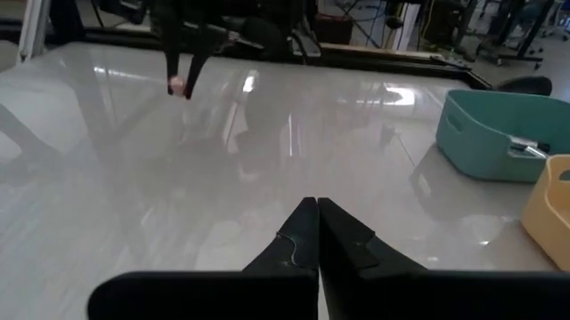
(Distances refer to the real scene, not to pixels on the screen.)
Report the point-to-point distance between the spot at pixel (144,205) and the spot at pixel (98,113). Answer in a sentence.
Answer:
A straight line from the spot at pixel (144,205) to the spot at pixel (98,113) would be 6.9 inches long.
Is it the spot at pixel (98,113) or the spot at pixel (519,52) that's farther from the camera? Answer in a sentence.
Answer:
Of the pair the spot at pixel (98,113) and the spot at pixel (519,52), the one farther out is the spot at pixel (519,52).
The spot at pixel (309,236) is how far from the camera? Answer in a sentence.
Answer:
The z-distance from the camera to the spot at pixel (309,236) is 2.8 inches.
